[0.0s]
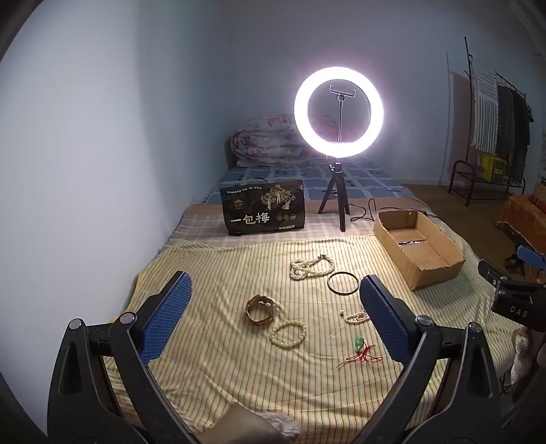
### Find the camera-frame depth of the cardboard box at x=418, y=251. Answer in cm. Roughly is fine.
~48 cm

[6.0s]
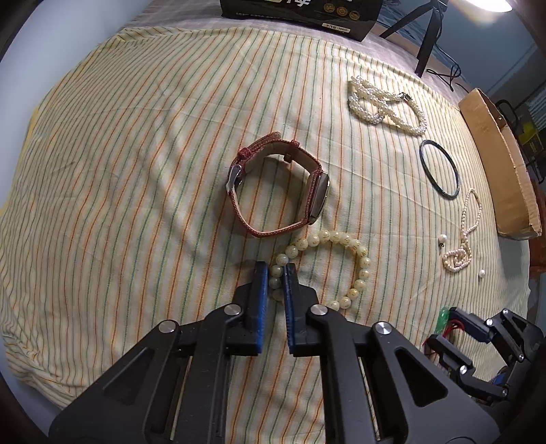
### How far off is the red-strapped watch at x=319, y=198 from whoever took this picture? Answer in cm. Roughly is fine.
~12 cm

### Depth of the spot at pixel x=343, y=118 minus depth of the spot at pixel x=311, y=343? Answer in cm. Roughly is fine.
~10 cm

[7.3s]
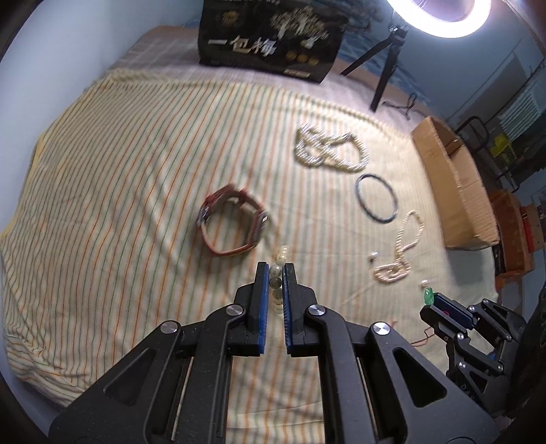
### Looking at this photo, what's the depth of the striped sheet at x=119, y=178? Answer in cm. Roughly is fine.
~18 cm

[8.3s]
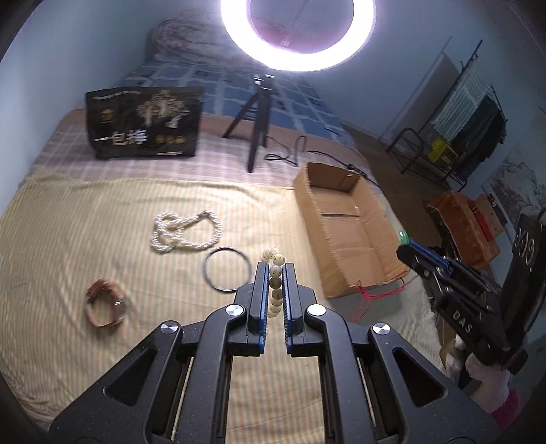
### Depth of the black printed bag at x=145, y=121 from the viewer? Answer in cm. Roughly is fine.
~31 cm

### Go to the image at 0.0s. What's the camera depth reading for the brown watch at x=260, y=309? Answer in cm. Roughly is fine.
~38 cm

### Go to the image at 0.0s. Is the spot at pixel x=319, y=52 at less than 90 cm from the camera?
no

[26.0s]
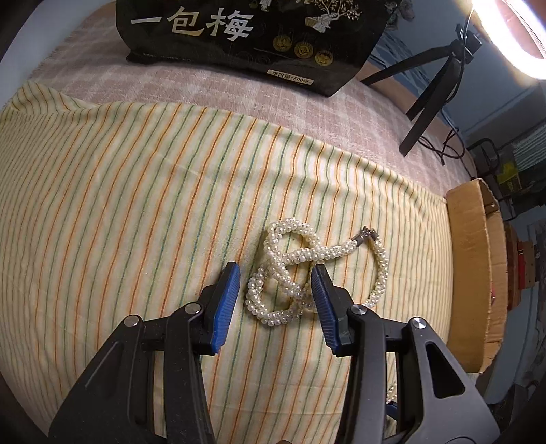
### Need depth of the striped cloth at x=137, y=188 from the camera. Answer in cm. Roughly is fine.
~11 cm

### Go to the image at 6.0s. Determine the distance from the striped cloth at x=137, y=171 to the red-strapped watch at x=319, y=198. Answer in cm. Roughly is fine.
~12 cm

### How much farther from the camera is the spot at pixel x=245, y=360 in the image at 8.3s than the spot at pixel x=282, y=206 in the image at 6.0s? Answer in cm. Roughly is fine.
9 cm

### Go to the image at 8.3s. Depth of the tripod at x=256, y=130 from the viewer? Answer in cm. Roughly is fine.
~40 cm

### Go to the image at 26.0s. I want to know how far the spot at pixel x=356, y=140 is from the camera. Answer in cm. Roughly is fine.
~19 cm

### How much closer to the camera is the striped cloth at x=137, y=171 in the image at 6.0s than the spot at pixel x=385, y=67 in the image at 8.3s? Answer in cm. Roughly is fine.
121 cm

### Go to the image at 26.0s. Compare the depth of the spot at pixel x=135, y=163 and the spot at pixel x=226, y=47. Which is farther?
the spot at pixel x=226, y=47

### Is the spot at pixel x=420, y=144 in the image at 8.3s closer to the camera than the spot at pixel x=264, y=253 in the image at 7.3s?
no

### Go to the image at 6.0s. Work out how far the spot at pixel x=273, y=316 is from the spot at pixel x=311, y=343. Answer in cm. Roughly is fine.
~5 cm

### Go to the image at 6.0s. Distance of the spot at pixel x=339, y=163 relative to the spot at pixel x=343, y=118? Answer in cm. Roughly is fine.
~5 cm

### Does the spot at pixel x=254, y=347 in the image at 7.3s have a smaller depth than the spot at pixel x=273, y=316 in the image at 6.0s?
yes

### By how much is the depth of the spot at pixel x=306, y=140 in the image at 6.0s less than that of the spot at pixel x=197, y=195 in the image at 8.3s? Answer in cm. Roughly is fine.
20 cm

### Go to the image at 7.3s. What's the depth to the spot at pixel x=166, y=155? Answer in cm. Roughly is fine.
~20 cm

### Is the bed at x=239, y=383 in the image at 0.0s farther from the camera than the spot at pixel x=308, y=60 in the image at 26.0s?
yes

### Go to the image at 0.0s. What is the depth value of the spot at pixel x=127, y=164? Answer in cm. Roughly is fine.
~42 cm

